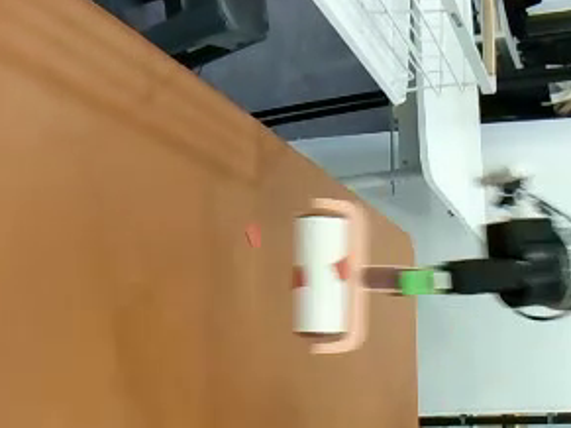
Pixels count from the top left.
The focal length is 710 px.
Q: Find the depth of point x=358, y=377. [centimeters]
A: Its depth is about 98.5 cm.
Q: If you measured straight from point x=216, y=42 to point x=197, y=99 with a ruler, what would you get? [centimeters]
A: 99.9 cm
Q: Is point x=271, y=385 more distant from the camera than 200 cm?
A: no
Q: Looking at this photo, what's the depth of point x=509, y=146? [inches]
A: It's roughly 81.2 in from the lens.
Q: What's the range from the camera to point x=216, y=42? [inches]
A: 65.4 in.
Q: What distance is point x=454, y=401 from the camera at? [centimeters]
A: 186.9 cm or so.
